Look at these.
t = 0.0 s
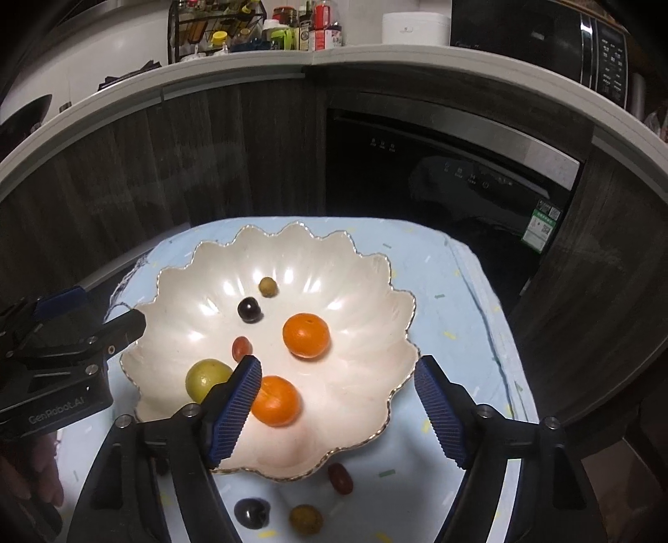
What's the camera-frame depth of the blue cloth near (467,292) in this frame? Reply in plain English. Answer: That's 317 millimetres.
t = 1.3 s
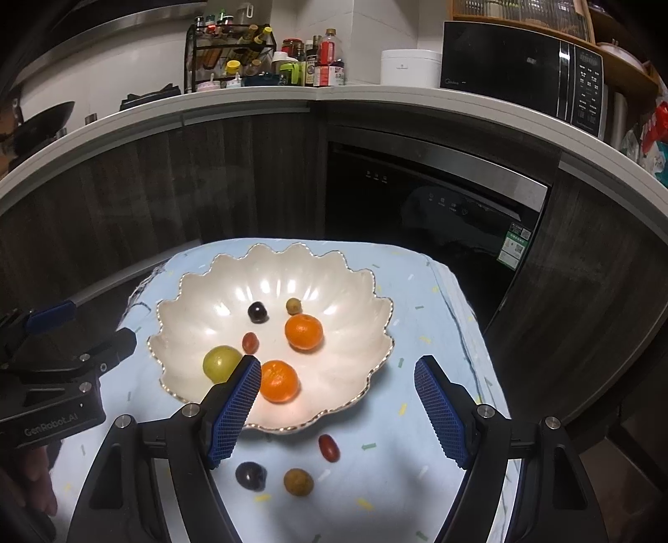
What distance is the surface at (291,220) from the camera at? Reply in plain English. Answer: Somewhere near 789 millimetres.
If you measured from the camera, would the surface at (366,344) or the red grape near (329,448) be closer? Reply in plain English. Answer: I'd say the red grape near (329,448).
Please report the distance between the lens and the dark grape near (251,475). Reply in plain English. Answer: Roughly 173 millimetres.
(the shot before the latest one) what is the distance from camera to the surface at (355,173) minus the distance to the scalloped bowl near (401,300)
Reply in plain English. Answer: Roughly 365 millimetres farther from the camera.
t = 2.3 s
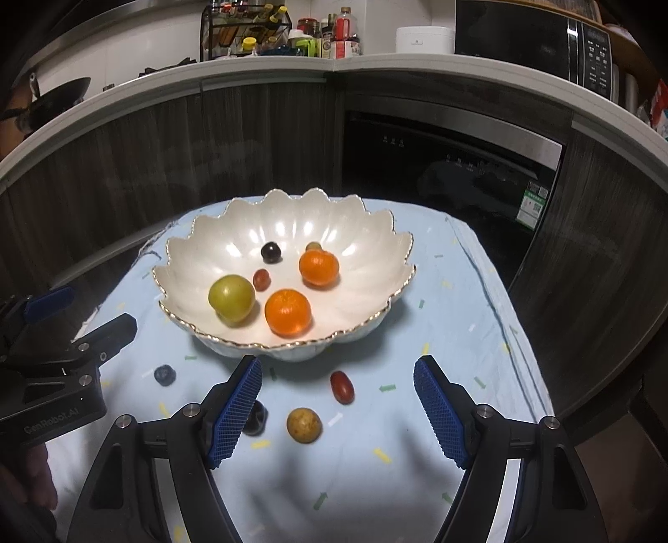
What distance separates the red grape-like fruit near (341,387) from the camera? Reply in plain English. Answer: 197 millimetres from the camera.
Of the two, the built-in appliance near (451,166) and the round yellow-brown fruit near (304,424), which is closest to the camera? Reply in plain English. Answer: The round yellow-brown fruit, by the look of it.
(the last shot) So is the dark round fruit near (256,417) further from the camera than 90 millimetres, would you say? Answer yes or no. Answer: Yes.
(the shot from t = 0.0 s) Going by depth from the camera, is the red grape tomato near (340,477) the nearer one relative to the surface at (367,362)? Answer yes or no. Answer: Yes.
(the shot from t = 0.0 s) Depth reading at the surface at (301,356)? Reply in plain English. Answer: 241 millimetres.
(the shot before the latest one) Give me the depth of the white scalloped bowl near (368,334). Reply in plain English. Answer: About 295 millimetres from the camera.
